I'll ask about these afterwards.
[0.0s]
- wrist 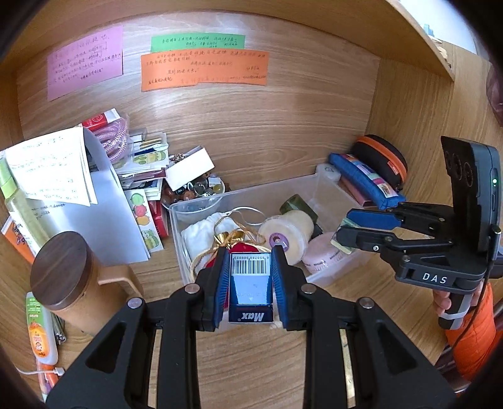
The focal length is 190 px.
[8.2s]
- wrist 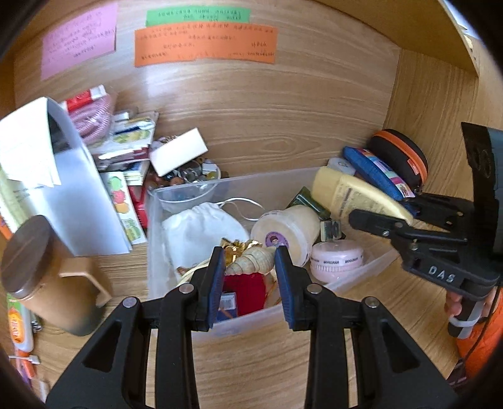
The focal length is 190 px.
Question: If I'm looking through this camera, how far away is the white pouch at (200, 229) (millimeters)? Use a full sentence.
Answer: From the viewpoint of this photo, the white pouch at (200, 229) is 198 millimetres away.

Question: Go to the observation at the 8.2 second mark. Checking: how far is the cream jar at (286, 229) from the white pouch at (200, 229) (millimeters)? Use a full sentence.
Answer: Between the cream jar at (286, 229) and the white pouch at (200, 229), the distance is 88 millimetres.

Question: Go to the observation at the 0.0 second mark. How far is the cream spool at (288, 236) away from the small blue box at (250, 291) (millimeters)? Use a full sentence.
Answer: The direct distance between the cream spool at (288, 236) and the small blue box at (250, 291) works out to 133 millimetres.

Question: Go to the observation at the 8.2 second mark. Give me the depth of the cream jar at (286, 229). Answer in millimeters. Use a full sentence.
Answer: From the look of it, the cream jar at (286, 229) is 181 millimetres from the camera.

